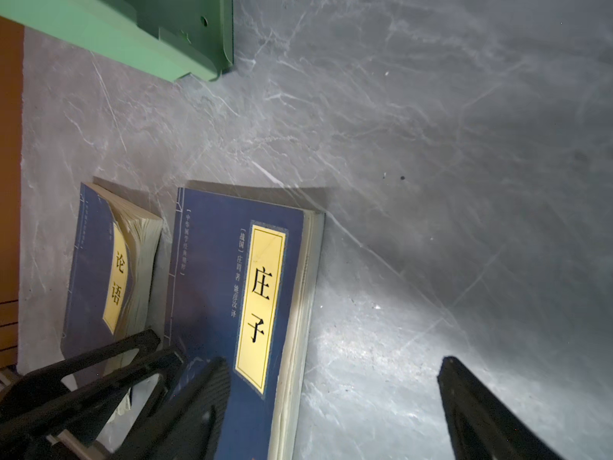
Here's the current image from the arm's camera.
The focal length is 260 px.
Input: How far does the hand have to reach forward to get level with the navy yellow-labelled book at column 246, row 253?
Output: About 0.084 meters along the axis.
